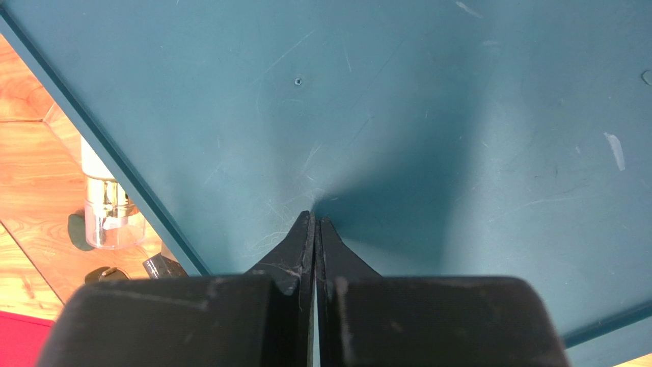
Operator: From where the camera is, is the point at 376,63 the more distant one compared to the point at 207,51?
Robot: no
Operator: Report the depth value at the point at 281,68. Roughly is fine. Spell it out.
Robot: fifteen centimetres
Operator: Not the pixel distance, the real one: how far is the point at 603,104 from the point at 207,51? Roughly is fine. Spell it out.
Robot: seventeen centimetres
